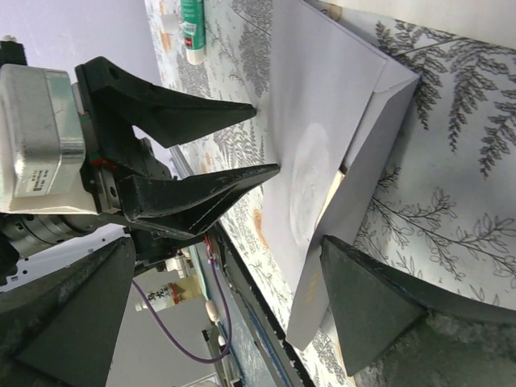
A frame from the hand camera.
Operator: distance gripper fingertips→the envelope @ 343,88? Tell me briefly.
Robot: 3.3 in in a straight line.
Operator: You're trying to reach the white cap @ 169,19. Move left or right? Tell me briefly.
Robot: I'm going with left.
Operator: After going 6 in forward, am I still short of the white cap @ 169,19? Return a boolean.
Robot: True
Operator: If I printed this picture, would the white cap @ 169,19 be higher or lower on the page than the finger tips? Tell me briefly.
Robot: In the picture, the white cap @ 169,19 appears higher than the finger tips.
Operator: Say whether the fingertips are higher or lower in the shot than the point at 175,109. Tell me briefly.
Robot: In the shot, the fingertips appear lower than the point at 175,109.
